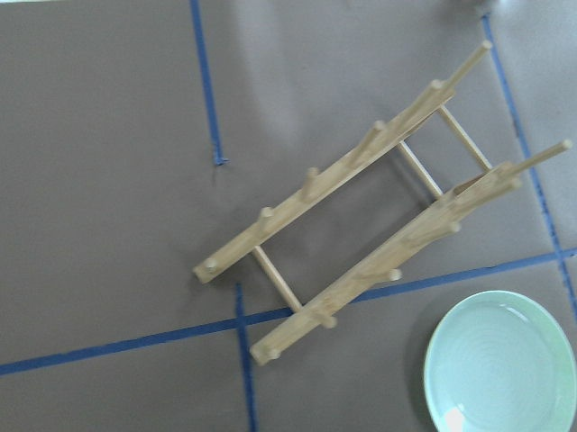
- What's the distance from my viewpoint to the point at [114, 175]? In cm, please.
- 44.9 centimeters
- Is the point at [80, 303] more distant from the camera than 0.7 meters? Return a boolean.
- False
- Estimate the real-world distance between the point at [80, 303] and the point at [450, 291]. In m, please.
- 0.400 meters
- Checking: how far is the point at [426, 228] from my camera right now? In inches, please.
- 16.6 inches
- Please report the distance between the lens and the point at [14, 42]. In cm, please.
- 46.4 centimeters
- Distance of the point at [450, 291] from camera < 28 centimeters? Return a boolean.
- False
